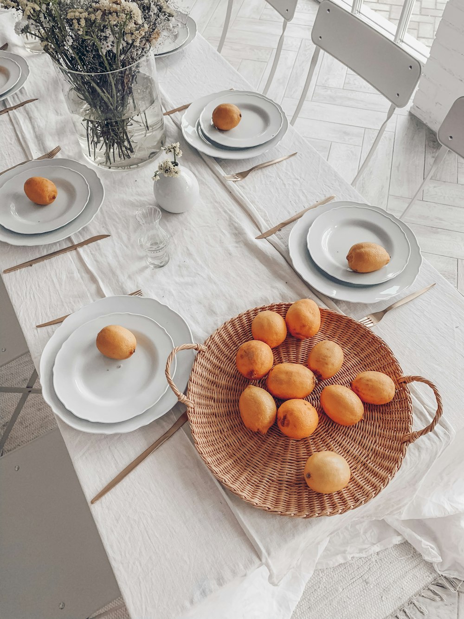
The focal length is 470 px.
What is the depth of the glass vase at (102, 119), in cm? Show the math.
Edges: (142, 57), (142, 166)
True size across the view: about 22.8 cm
Apparent size = 166 - 57 = 109 px
Depth = focal length * true size / apparent size = 470 * 22.8 / 109 = 98.3 cm
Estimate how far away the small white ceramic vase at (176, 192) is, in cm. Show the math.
Edges: (179, 165), (179, 213)
True size across the view: about 10.0 cm
Apparent size = 213 - 165 = 48 px
Depth = focal length * true size / apparent size = 470 * 10.0 / 48 = 97.9 cm
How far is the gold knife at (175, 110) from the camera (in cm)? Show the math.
Edges: (163, 115), (190, 105)
True size across the view: about 7.4 cm
Apparent size = sqrt((190 - 163)^2 + (115 - 105)^2) = 29 px
Depth = focal length * true size / apparent size = 470 * 7.4 / 29 = 119.9 cm
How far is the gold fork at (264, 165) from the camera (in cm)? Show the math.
Edges: (224, 179), (296, 154)
True size across the view: about 17.3 cm
Apparent size = sqrt((296 - 224)^2 + (179 - 154)^2) = 76 px
Depth = focal length * true size / apparent size = 470 * 17.3 / 76 = 107.0 cm
